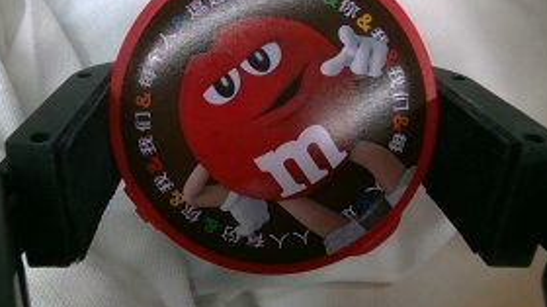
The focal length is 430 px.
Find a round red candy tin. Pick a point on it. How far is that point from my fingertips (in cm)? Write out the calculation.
Where the fingertips would meet: at (276, 99), depth ≈ 11.2 cm
Round red candy tin: at (274, 100), depth ≈ 8.3 cm
Forward = object depth - fingertip depth = 8.3 - 11.2 = -2.9 cm
Right of the fingertips ≈ -0.3 cm
Down from the fingertips ≈ 0.0 cm
Total distance = sqrt(forward^2 + right^2 + down^2) = sqrt((-2.9)^2 + (-0.3)^2 + 0.0^2) = 2.9 cm
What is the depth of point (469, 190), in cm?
8.1
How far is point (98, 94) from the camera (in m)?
0.087
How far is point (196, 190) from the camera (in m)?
0.085
